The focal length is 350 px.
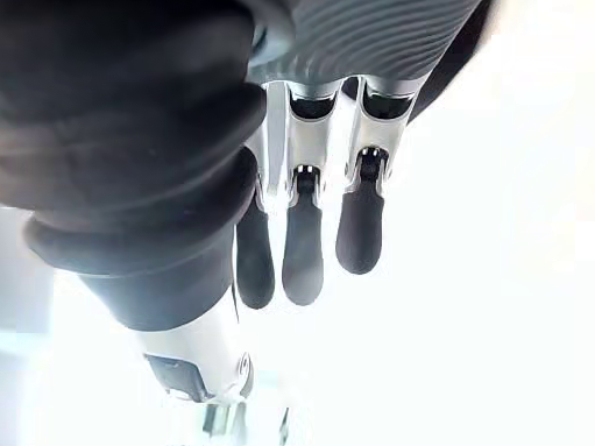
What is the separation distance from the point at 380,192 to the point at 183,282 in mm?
94

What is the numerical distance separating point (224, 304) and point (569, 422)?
0.157 meters

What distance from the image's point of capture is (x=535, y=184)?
184mm

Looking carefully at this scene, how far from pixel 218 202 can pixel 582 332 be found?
163mm

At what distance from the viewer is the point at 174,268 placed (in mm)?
60

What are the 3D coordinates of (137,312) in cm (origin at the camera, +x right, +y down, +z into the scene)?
(-3.1, 1.7, 6.6)

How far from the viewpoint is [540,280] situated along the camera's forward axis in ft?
0.560

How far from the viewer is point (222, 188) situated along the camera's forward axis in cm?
6.1

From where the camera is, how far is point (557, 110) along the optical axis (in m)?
0.181

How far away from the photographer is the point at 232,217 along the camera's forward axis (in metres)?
0.064

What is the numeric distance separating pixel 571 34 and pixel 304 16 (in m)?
0.184

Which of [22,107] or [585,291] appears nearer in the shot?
[22,107]

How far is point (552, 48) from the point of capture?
0.192m

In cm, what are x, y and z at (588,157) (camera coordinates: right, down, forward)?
(12.5, -2.8, 16.2)

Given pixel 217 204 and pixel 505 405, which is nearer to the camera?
pixel 217 204

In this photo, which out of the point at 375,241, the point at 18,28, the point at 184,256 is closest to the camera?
the point at 18,28

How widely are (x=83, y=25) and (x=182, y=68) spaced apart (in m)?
0.012

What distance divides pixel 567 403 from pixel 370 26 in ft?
0.543

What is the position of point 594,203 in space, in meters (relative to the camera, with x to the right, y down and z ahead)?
(0.123, -0.008, 0.156)

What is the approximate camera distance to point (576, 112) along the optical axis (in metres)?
0.171

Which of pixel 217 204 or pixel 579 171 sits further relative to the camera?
pixel 579 171

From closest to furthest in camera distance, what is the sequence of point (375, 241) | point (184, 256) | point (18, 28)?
point (18, 28), point (184, 256), point (375, 241)

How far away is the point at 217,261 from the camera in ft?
0.221
